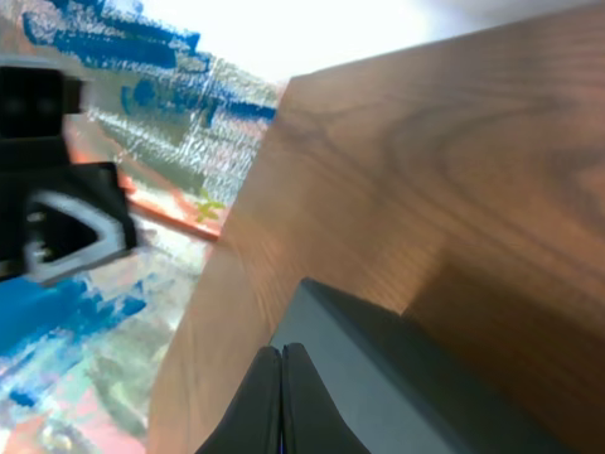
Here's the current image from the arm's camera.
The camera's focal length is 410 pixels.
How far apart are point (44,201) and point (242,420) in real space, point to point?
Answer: 20.6 cm
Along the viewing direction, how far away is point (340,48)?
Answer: 61.8 cm
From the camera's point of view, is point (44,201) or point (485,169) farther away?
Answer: point (485,169)
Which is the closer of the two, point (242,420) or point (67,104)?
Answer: point (242,420)
